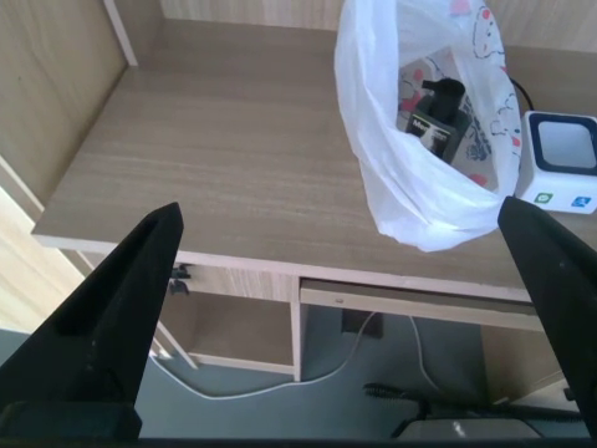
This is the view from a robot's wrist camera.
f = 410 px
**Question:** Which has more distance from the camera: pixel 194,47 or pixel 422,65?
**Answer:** Pixel 194,47

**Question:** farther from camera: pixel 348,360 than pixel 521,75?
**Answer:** Yes

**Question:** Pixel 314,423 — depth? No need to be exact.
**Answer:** ~96 cm

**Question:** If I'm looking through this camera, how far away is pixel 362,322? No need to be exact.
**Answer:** ~109 cm

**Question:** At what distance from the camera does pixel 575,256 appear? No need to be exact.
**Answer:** ~9 cm

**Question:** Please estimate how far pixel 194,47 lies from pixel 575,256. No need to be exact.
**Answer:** ~69 cm

